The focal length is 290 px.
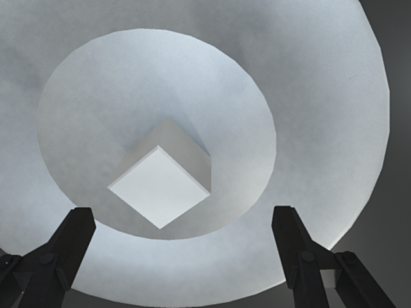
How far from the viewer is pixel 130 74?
147 millimetres

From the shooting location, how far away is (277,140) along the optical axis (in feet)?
0.536

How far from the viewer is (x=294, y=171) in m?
0.169

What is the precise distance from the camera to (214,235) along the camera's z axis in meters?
0.200

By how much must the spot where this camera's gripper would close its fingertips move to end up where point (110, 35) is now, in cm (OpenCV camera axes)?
(-3.5, -8.5, 0.3)

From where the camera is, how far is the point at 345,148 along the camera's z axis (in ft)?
0.498

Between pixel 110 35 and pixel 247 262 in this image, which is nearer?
pixel 110 35

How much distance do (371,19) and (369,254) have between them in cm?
16.0

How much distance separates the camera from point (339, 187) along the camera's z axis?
0.163 m

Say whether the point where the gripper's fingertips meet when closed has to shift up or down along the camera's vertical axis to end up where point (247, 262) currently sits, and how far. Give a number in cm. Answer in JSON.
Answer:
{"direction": "down", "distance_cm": 4.4}

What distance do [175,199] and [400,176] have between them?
13.8cm

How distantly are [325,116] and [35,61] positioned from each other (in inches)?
5.70

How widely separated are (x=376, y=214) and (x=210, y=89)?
0.455 feet

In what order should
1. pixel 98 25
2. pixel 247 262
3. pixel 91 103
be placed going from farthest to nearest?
pixel 247 262
pixel 91 103
pixel 98 25

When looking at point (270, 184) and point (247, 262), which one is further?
point (247, 262)

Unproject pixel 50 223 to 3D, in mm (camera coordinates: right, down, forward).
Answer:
(-100, 45, 191)

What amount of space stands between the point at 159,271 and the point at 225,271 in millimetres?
46

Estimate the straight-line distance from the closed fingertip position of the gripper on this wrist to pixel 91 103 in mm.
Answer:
77

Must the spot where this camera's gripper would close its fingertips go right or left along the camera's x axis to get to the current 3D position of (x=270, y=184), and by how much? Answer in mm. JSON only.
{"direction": "right", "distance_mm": 50}

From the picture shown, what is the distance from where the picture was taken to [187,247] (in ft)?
0.672

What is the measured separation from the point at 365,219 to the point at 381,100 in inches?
3.81

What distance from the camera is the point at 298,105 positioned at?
0.486 feet

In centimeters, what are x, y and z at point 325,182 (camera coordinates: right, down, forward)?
(6.7, 1.6, 16.5)

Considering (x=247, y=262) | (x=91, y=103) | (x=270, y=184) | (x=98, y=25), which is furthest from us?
(x=247, y=262)

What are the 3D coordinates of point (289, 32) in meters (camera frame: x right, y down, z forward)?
(0.036, -0.053, 0.127)

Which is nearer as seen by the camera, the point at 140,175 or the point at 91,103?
the point at 140,175

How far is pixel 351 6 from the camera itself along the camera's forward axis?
114mm
